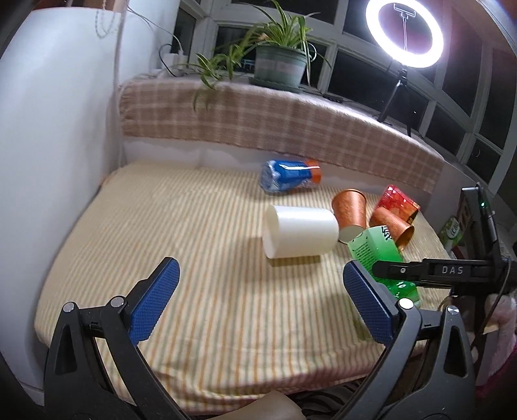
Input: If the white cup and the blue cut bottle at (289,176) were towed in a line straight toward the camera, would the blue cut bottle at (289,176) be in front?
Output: No
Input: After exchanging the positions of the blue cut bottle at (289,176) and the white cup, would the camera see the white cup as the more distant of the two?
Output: Yes
